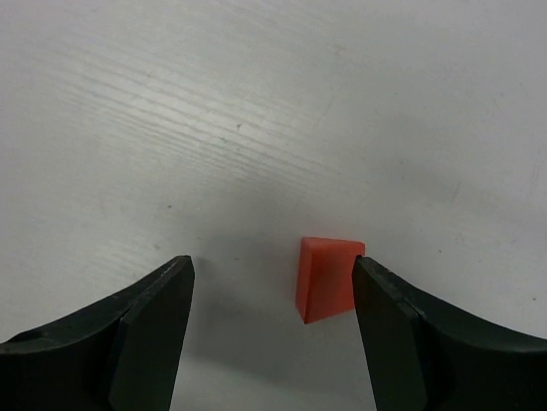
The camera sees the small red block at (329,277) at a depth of 0.166 m.
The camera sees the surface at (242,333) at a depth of 0.174 m.
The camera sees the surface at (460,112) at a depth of 0.178 m.
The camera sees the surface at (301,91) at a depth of 0.173 m.
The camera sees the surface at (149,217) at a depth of 0.169 m.
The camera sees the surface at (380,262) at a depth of 0.178 m.
